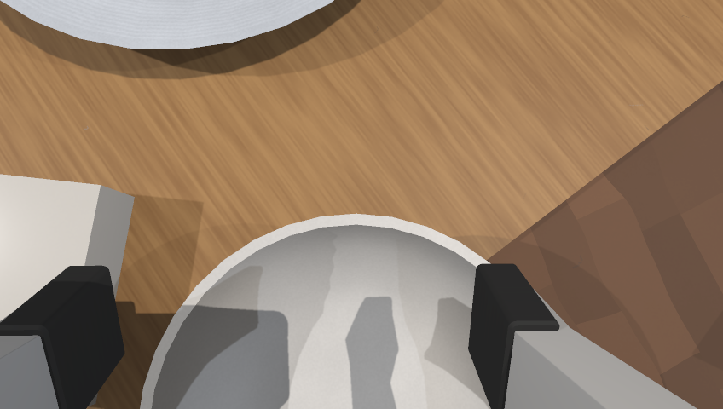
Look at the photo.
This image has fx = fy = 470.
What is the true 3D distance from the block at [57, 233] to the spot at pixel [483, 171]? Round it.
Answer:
13 centimetres
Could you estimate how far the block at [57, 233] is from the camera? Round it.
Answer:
14 centimetres
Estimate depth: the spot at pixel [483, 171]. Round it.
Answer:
16 centimetres
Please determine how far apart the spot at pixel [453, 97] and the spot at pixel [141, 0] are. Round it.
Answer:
11 centimetres
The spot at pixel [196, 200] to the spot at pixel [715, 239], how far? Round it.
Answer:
17 centimetres
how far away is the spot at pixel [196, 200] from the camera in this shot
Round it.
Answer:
16 centimetres
